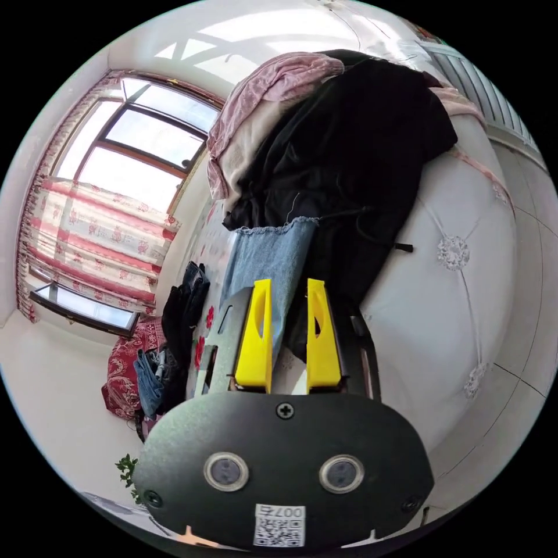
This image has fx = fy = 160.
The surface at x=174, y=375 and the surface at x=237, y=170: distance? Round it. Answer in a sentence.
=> As the crow flies, the surface at x=174, y=375 to the surface at x=237, y=170 is 0.88m.
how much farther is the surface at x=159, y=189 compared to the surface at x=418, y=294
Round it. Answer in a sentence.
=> Along the depth axis, the surface at x=159, y=189 lies beyond the surface at x=418, y=294 by 1.27m.
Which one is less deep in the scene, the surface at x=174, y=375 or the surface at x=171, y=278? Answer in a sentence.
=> Of the surface at x=174, y=375 and the surface at x=171, y=278, the shallower in depth is the surface at x=174, y=375.
